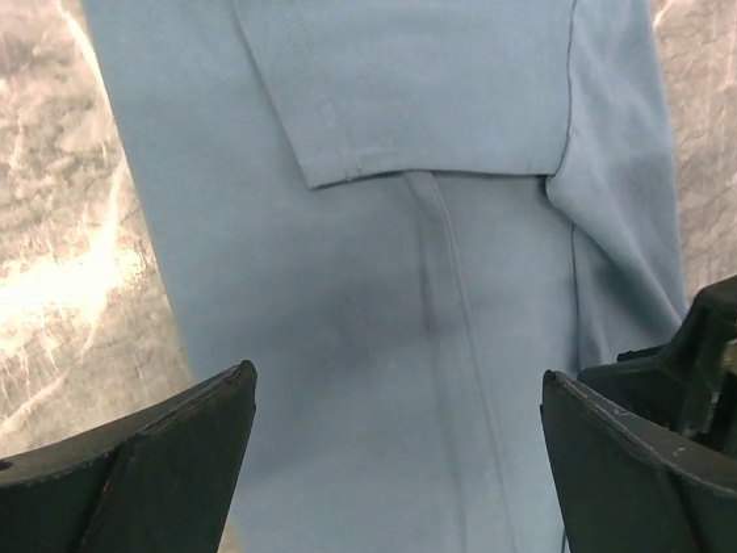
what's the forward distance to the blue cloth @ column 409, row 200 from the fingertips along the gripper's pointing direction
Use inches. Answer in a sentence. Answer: Looking down the gripper's axis, the fingertips are behind the blue cloth @ column 409, row 200 by 4.5 in.
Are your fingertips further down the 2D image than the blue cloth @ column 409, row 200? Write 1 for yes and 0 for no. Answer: 1.
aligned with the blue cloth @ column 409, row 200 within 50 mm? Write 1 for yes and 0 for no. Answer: 1
